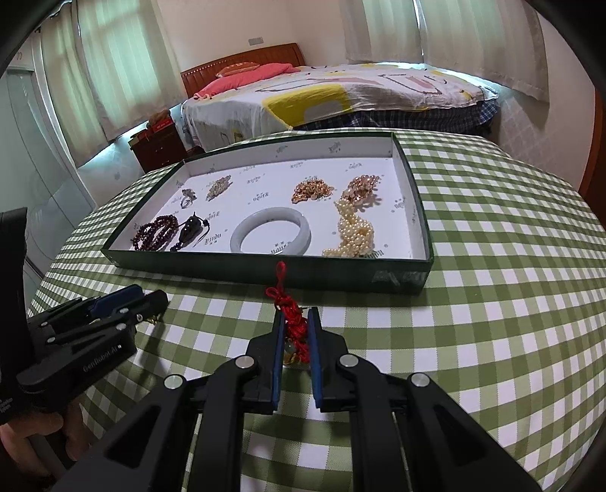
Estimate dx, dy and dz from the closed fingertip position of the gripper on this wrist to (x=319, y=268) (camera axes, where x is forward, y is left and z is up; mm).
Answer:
(7, -14, 32)

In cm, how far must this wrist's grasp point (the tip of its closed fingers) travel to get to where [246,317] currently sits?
4.3

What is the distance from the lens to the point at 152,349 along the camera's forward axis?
0.150 meters

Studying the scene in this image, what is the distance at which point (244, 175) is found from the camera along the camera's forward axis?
303 mm

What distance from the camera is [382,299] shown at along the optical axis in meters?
0.142

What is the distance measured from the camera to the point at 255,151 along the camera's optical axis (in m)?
0.303

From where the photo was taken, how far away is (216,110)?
71.7cm

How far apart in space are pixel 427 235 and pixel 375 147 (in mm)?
186

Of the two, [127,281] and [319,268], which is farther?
[127,281]

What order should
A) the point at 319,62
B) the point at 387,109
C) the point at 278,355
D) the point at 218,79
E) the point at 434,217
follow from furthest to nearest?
1. the point at 319,62
2. the point at 218,79
3. the point at 387,109
4. the point at 434,217
5. the point at 278,355

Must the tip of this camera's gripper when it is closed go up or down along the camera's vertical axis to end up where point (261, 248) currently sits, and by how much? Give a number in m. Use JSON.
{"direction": "up", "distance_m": 0.047}

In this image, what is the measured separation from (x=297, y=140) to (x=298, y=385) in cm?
28.1

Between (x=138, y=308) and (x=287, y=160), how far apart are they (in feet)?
0.853

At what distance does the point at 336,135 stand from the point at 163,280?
26.1 cm

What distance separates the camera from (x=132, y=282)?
0.210 meters

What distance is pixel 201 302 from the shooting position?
172 millimetres

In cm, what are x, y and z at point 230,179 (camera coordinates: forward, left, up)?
(30.3, 8.9, 11.3)

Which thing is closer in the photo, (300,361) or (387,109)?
(300,361)

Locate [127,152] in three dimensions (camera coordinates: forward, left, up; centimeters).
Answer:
(174.3, 173.3, 112.0)

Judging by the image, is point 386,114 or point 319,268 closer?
point 319,268

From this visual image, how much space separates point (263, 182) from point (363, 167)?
123 millimetres

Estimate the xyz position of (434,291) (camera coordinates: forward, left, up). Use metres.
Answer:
(0.136, -0.095, -0.021)

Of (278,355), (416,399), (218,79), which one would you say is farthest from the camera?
(218,79)

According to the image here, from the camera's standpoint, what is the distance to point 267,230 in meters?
0.210

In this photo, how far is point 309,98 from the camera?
1.433 feet

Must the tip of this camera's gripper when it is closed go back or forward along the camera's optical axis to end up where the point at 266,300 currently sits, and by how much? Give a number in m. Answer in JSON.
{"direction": "forward", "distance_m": 0.032}

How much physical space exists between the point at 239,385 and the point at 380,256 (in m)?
0.135
